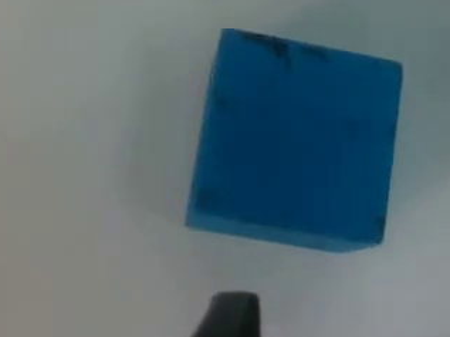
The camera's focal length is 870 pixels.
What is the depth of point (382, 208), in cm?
21.6
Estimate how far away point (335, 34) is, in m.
0.278
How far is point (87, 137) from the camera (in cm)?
25.9
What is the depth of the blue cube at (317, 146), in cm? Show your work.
Physical size ≈ 4.9 cm
Opposite edges: (201, 127), (393, 159)
Size in pixels = √((393 − 201)² + (159 − 127)²) = 195 px
Depth = focal length × physical size ÷ size in pixels = 870 × 4.9 ÷ 195 = 21.9 cm
